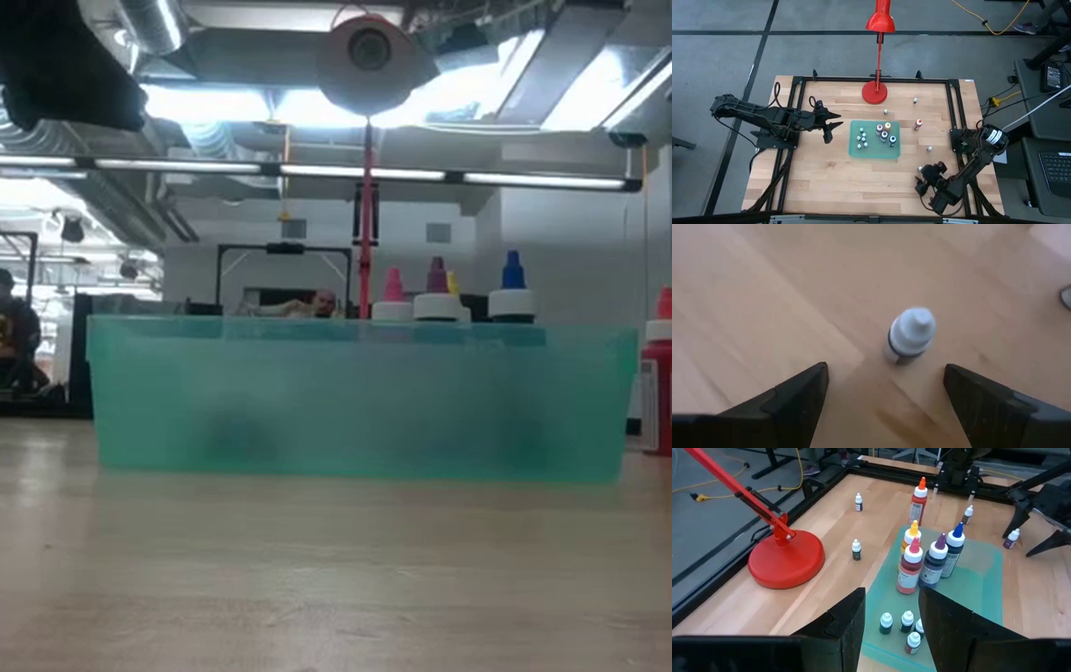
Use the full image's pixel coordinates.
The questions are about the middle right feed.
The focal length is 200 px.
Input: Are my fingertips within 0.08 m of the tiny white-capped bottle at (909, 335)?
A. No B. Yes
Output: B. Yes
